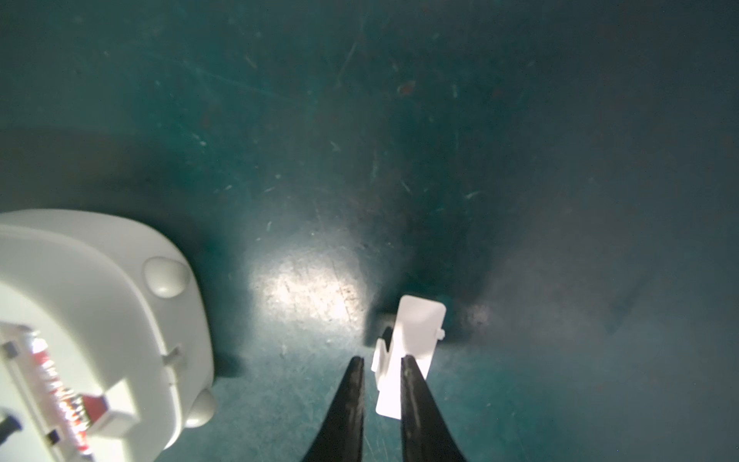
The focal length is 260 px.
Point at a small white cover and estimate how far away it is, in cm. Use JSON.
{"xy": [420, 320], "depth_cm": 9.7}
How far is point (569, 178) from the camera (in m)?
0.081
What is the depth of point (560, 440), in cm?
11.1
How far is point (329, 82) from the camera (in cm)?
8.2
